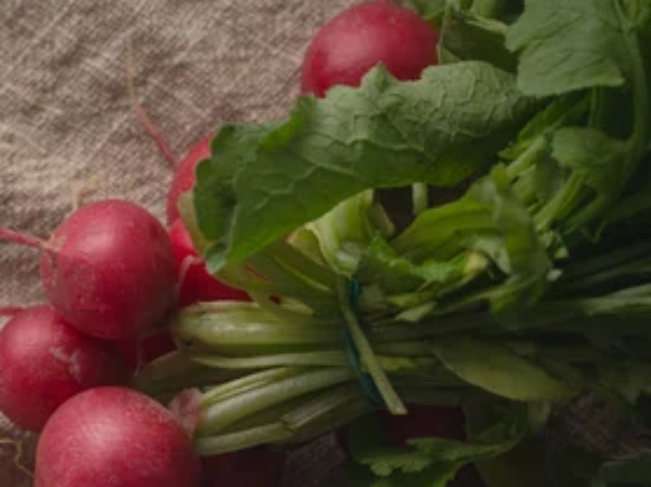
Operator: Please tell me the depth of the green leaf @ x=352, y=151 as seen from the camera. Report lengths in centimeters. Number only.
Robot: 43
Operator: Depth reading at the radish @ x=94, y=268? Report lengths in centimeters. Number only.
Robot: 46
